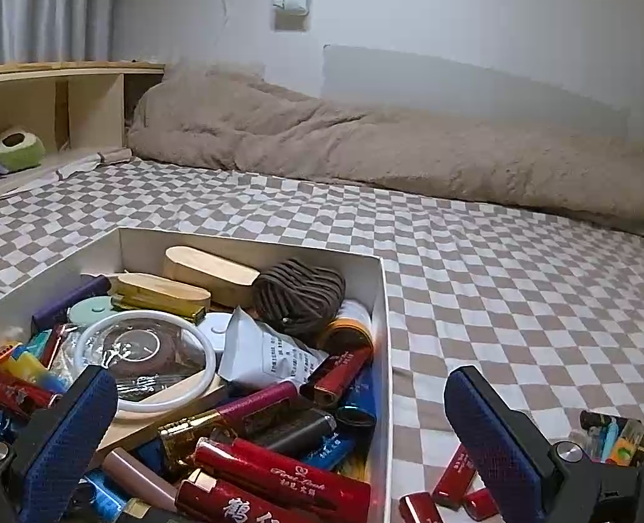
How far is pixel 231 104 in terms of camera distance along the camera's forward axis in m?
1.045

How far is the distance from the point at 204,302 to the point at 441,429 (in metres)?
0.220

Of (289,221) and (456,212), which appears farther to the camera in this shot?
(456,212)

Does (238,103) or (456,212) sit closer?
(456,212)

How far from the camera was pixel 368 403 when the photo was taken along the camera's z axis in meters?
0.207

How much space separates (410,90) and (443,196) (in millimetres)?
457

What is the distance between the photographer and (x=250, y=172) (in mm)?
1040

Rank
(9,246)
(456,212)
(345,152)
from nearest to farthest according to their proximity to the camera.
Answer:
(9,246)
(456,212)
(345,152)

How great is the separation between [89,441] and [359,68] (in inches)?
52.48

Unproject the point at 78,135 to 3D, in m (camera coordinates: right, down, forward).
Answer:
(-0.817, -0.431, 1.079)

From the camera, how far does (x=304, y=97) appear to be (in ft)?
3.903

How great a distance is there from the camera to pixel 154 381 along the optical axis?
0.641 ft

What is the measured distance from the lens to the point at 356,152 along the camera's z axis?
3.357 ft

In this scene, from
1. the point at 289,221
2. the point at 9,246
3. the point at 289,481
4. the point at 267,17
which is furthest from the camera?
the point at 267,17

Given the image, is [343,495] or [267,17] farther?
[267,17]

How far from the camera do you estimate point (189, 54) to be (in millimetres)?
1258

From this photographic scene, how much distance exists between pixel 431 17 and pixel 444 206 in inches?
27.41

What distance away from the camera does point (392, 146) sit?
1015 millimetres

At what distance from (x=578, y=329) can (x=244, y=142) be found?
92.9cm

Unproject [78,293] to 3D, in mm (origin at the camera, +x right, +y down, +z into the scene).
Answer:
(-198, 27, 271)

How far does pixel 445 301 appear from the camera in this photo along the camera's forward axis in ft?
1.651

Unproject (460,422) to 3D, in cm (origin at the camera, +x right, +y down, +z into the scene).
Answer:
(4.1, 4.6, 10.1)

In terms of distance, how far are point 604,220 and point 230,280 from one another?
1.054 metres
